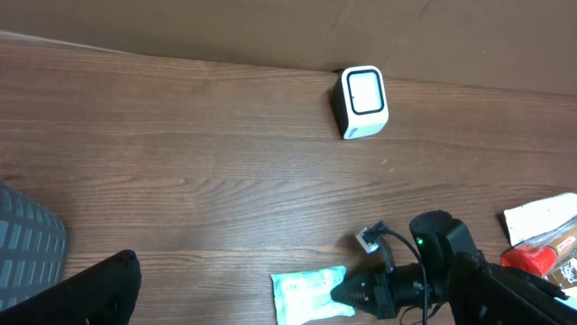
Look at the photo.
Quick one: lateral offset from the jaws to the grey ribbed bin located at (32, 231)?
For the grey ribbed bin located at (32, 231): 30.3 cm left.

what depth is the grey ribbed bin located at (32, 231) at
About 34.1 cm.

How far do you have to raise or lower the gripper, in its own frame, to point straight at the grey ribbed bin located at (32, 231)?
The TCP, moving up or down in the end effector's frame to center on the grey ribbed bin located at (32, 231), needs to go 15.0 cm down.

